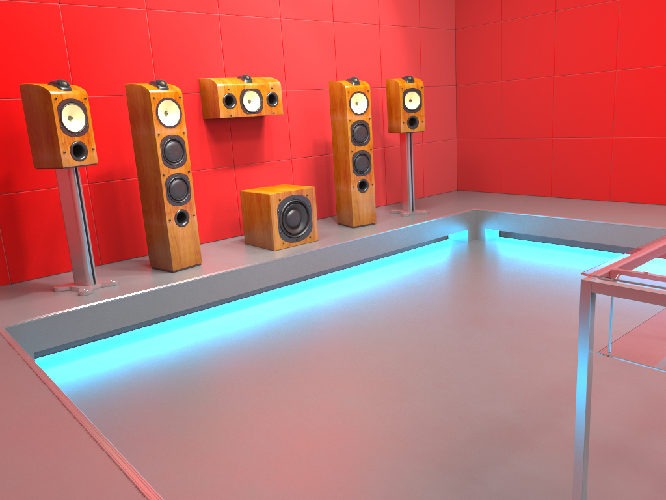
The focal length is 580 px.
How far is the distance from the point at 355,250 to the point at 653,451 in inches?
90.8

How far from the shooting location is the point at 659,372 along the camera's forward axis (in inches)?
89.4

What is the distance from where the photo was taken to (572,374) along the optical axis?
230 cm

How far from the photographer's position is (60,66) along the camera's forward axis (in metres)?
3.24

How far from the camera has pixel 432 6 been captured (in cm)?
513

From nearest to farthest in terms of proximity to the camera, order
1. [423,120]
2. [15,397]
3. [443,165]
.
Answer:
[15,397] < [423,120] < [443,165]

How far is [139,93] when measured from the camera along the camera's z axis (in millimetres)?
3078

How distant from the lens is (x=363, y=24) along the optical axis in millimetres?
4640

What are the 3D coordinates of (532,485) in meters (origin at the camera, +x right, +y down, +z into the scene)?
(0.57, 0.67, 1.65)

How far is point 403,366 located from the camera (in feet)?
8.07

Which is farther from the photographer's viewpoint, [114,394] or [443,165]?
[443,165]

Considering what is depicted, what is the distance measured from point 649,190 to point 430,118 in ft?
6.32

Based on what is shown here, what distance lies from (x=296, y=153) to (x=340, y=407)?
260 cm

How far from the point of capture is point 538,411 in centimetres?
204

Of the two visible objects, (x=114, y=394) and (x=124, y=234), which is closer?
(x=114, y=394)

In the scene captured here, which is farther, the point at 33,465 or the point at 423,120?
the point at 423,120

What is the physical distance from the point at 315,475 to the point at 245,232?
230 centimetres

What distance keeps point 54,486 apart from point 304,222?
254cm

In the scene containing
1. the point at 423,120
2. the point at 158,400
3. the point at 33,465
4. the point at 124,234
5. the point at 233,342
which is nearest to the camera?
the point at 33,465

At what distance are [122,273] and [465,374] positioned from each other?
6.67 feet

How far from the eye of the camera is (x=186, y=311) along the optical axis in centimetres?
330

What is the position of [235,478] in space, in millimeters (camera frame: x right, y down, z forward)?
(-300, 700, 1766)

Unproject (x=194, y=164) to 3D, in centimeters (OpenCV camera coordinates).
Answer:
(-92, -57, 385)
